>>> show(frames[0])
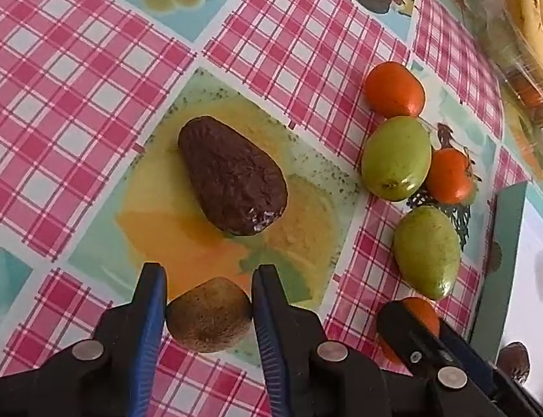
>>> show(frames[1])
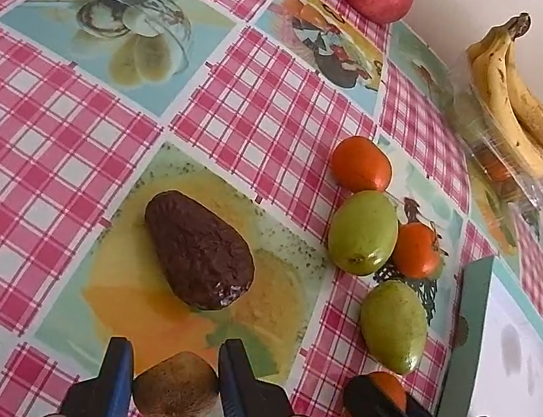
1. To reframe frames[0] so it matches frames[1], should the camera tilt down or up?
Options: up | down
up
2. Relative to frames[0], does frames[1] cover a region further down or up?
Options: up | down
up
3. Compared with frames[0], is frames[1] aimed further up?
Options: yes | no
yes
